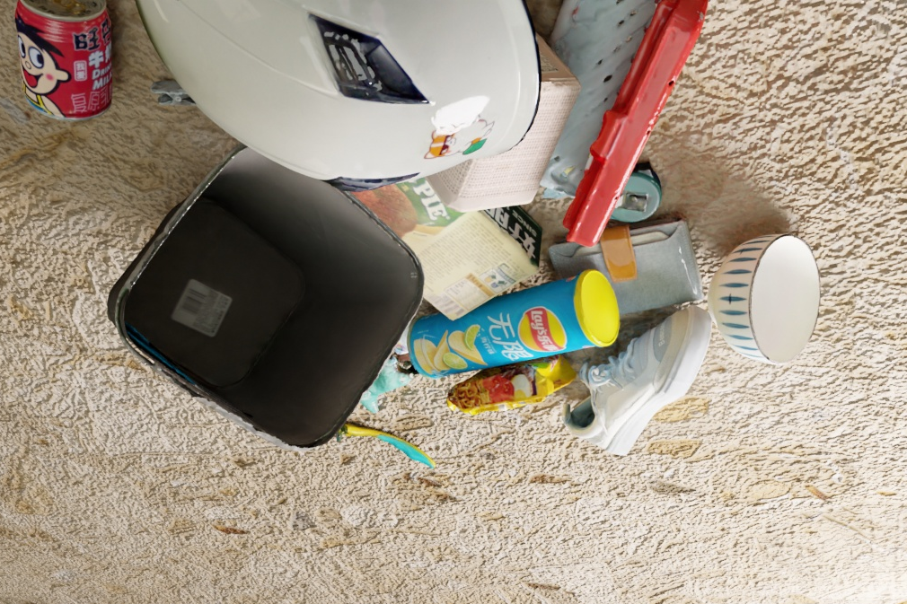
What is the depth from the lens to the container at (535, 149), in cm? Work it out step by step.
Edge pixels: (568, 68), (457, 211)
True span across the view: about 13.7 cm
Apparent span = sqrt((568 - 457)^2 + (211 - 68)^2) = 181 px
Focal length: about 820 px
Distance from the camera = focal length * true span / apparent span = 820 * 13.7 / 181 = 62.1 cm
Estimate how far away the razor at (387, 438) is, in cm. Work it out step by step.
Edge pixels: (338, 432), (435, 463)
True span across the view: about 12.7 cm
Apparent span = sqrt((435 - 338)^2 + (463 - 432)^2) = 102 px
Distance from the camera = focal length * true span / apparent span = 820 * 12.7 / 102 = 102.1 cm
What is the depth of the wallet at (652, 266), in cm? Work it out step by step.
Edge pixels: (556, 276), (693, 249)
True span across the view: about 13.3 cm
Apparent span = sqrt((693 - 556)^2 + (276 - 249)^2) = 140 px
Distance from the camera = focal length * true span / apparent span = 820 * 13.3 / 140 = 77.9 cm
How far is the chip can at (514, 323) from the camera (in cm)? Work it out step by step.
Edge pixels: (408, 345), (618, 304)
True span across the view: about 20.9 cm
Apparent span = sqrt((618 - 408)^2 + (345 - 304)^2) = 214 px
Distance from the camera = focal length * true span / apparent span = 820 * 20.9 / 214 = 80.1 cm
